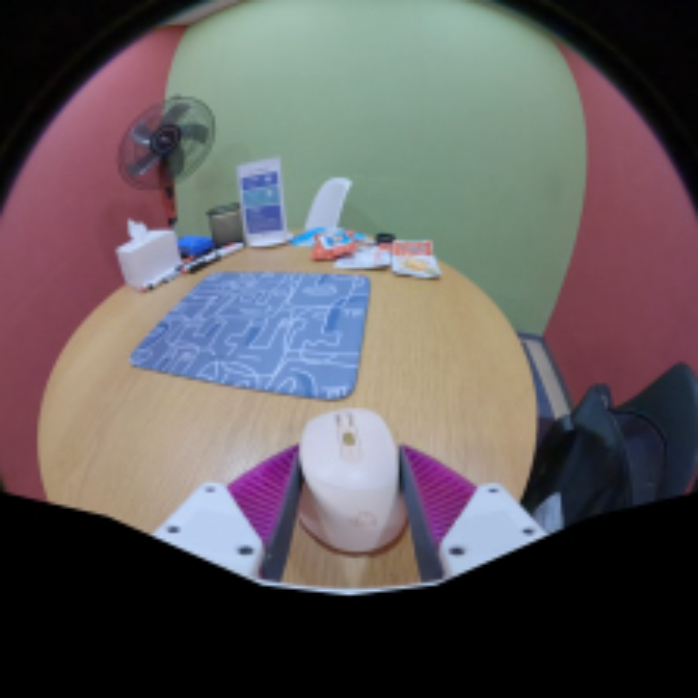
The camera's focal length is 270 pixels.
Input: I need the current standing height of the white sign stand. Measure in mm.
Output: 183
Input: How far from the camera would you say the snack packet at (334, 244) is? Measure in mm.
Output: 483
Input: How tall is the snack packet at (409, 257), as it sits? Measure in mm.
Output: 24
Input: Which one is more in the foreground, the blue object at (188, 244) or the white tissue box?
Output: white tissue box
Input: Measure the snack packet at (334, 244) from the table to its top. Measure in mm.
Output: 36
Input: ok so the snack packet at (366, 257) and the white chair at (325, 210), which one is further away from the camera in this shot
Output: white chair
